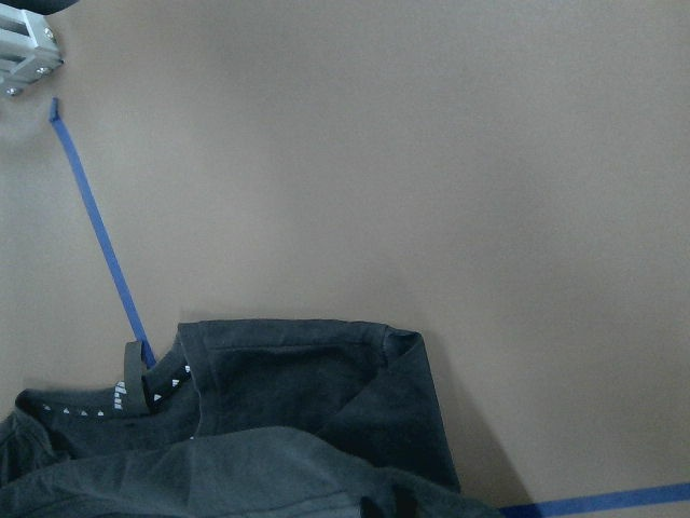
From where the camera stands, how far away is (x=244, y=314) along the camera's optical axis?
33.6cm

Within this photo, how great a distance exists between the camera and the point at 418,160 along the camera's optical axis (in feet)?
0.93

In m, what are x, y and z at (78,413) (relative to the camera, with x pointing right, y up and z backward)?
(-0.216, -0.126, -0.401)

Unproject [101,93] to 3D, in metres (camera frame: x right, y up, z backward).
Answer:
(-0.171, 0.115, -0.349)

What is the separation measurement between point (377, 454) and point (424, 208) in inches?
6.04

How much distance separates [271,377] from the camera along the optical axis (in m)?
0.33

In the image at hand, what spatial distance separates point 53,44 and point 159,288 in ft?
0.60

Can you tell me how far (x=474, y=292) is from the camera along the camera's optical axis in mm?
283

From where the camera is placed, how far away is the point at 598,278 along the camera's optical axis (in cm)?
26.1

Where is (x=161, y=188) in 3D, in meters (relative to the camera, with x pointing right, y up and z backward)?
(-0.128, 0.048, -0.344)

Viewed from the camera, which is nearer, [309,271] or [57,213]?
[309,271]

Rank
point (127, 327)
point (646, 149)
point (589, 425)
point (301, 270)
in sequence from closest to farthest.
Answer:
point (646, 149) → point (589, 425) → point (301, 270) → point (127, 327)

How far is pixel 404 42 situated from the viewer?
0.907 ft

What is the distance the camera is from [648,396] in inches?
10.26

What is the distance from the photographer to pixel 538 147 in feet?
0.86

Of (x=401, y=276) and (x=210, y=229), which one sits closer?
(x=401, y=276)

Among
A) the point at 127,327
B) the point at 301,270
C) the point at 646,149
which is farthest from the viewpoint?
the point at 127,327

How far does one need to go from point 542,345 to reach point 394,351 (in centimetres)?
8.3

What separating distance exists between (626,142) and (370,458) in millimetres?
229

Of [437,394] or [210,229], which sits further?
[210,229]

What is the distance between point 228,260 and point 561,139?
21.4 centimetres

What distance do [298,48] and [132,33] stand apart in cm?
12.3

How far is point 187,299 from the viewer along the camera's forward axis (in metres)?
0.35
